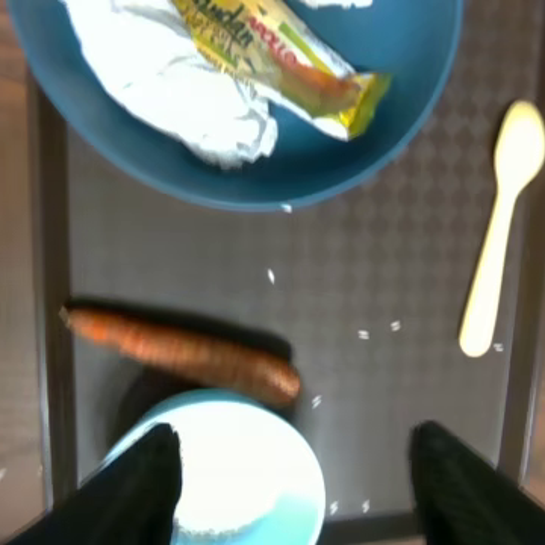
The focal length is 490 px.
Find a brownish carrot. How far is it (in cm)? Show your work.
Location: (202, 358)
Opposite edges: (63, 317), (298, 387)
Apparent size = √((298 - 63)² + (387 - 317)²) = 245 px
True size ≈ 12.9 cm
Distance = focal length × true size / apparent size = 490 × 12.9 / 245 = 25.8 cm
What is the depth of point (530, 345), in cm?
32.6
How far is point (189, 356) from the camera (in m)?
0.258
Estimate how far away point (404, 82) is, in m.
0.253
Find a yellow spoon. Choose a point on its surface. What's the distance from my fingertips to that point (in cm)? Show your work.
Where the fingertips would meet: at (286, 447), depth ≈ 9.5 cm
Yellow spoon: at (521, 143), depth ≈ 29.9 cm
Ahead = object depth - fingertip depth = 29.9 - 9.5 = 20.4 cm
Right of the fingertips ≈ 14.1 cm
Down from the fingertips ≈ -11.3 cm
Straight-line distance = √(ahead² + right² + down²) = √(20.4² + 14.1² + (-11.3)²) = 27.3 cm
